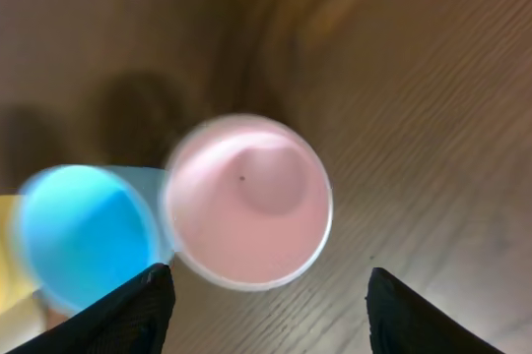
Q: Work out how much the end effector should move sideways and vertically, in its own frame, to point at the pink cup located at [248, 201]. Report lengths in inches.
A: The gripper should go 0.5 in to the left and 1.2 in down.
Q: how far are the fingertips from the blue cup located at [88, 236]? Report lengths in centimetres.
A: Close to 12.6 cm.
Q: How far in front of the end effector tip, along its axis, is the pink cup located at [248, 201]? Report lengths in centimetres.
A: 10.9 cm from the fingertips.
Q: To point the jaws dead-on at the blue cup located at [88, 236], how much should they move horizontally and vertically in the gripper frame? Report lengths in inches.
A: The sideways and vertical offset from the gripper's axis to the blue cup located at [88, 236] is 3.9 in to the left and 1.2 in down.
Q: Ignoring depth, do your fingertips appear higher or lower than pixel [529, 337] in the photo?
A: In the photo, the fingertips appear higher than pixel [529, 337].
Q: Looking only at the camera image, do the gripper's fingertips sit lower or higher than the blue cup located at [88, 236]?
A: In the camera image, the gripper's fingertips appear lower than the blue cup located at [88, 236].
